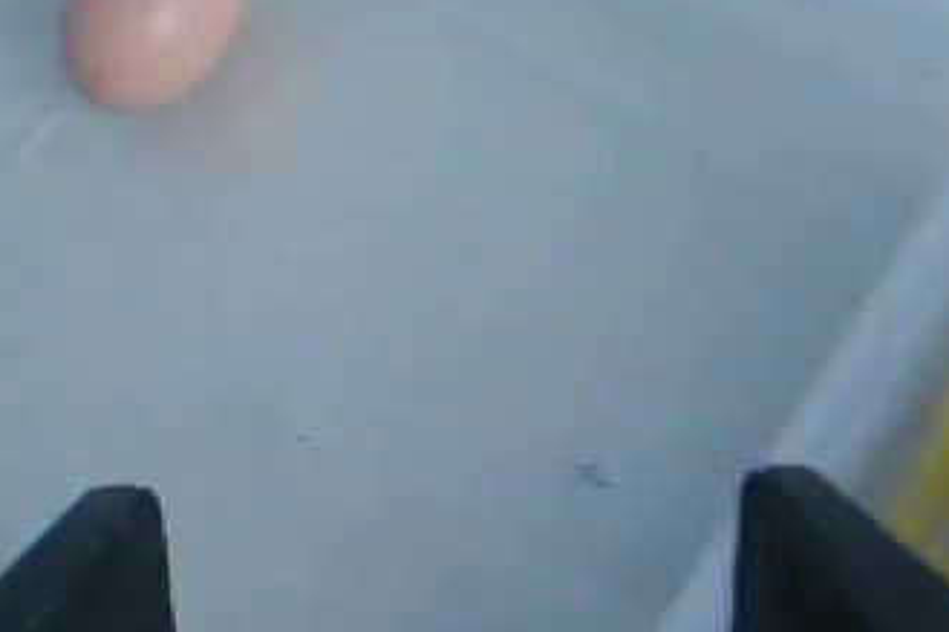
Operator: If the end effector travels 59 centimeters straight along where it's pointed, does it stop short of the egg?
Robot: no
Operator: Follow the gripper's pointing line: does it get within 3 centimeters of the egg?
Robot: no
